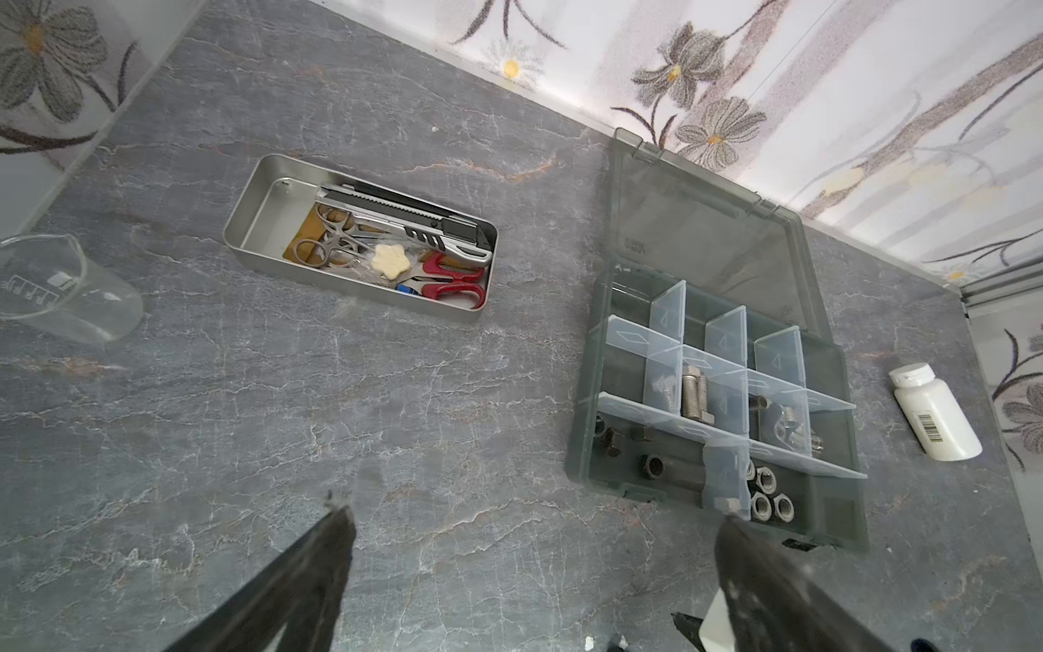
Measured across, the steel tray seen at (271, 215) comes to 0.09 meters.
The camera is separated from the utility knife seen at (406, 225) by 0.31 meters.
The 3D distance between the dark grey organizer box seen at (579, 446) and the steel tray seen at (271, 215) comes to 0.31 meters.
